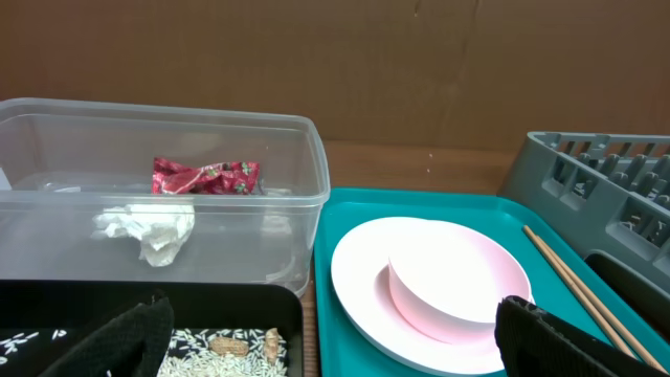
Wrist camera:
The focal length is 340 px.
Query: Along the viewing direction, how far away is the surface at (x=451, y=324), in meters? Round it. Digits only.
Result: 0.25
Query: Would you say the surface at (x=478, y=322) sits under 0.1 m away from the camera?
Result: no
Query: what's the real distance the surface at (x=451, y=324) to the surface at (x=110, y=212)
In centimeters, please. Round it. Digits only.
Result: 26
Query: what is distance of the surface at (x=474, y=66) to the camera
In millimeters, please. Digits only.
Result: 587
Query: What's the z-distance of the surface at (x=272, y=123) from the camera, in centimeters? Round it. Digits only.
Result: 40
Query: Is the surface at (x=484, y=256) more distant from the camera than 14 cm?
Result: yes
